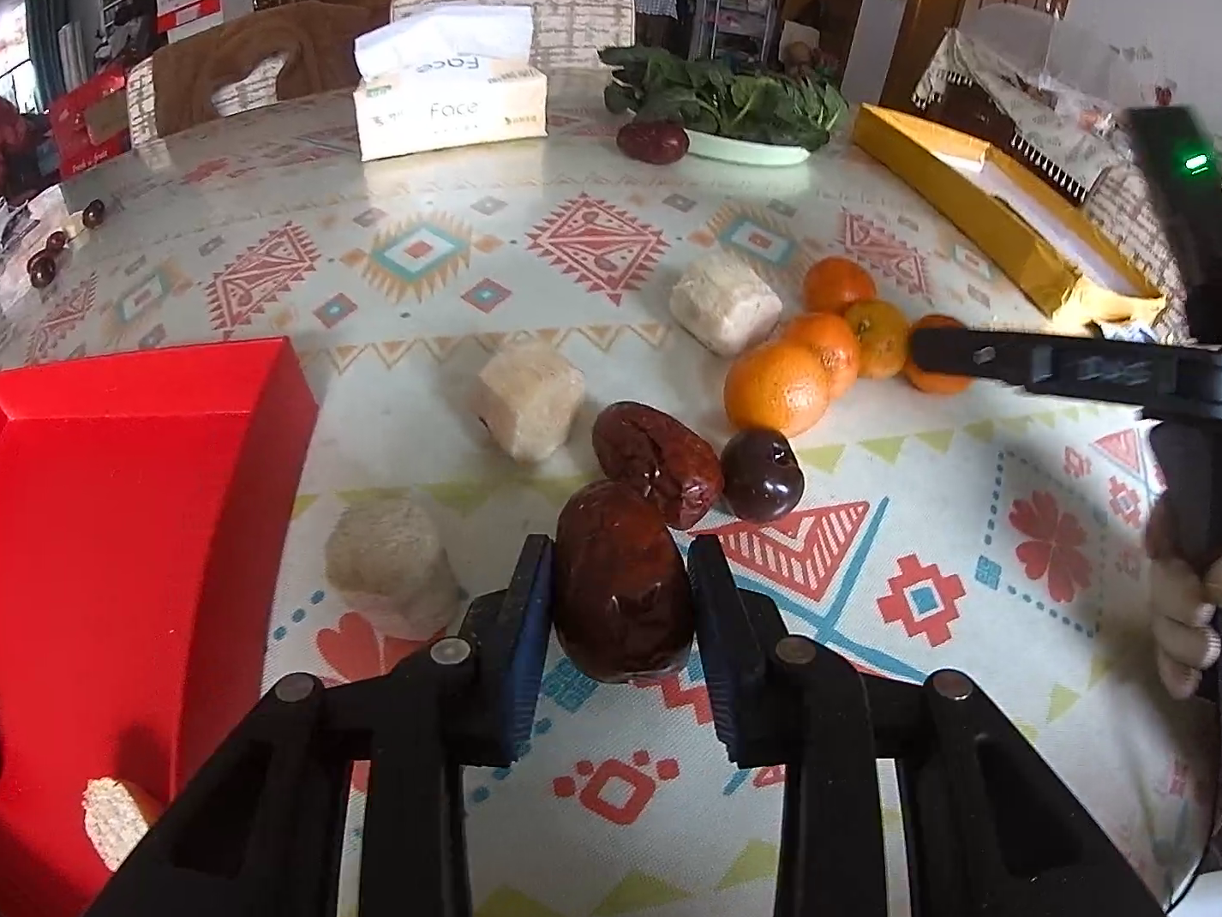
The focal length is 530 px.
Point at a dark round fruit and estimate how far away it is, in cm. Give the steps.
Location: (764, 482)
Edges: (759, 428), (766, 522)
Apparent size = √((766 − 759)² + (522 − 428)²) = 94 px
Real size ≈ 2.8 cm
Depth = focal length × real size ÷ apparent size = 530 × 2.8 ÷ 94 = 15.8 cm
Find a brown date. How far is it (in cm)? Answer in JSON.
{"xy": [622, 598], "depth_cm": 10.0}
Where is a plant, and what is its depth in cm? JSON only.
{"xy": [703, 95], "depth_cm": 35.4}
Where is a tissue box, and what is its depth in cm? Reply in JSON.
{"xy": [464, 99], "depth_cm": 30.9}
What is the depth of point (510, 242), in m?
0.26
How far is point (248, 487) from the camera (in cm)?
11.8
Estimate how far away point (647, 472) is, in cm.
14.4
